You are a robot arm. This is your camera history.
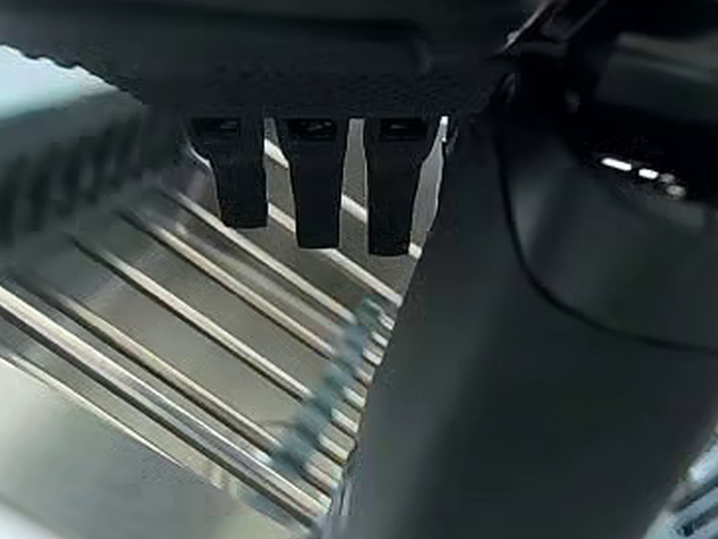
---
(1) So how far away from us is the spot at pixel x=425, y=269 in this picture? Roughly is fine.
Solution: 76 mm, roughly.
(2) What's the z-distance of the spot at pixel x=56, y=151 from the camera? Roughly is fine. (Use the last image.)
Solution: The camera is 189 mm from the spot at pixel x=56, y=151.
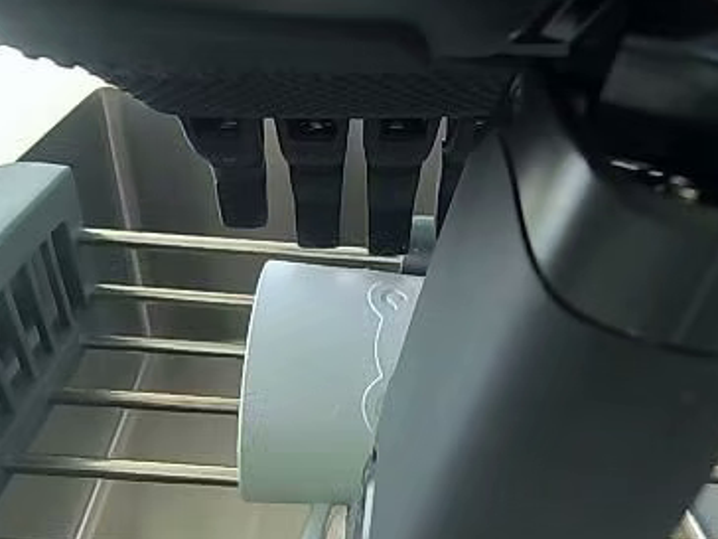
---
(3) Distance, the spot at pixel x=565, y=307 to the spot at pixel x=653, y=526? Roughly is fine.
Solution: Estimated: 36 mm.
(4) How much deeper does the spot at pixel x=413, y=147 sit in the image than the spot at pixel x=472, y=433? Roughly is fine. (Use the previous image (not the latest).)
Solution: About 47 mm further away.
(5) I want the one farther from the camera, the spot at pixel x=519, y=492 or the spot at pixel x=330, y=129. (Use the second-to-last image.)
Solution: The spot at pixel x=330, y=129, I'd say.
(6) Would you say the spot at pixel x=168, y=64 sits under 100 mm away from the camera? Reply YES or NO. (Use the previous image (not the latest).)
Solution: YES
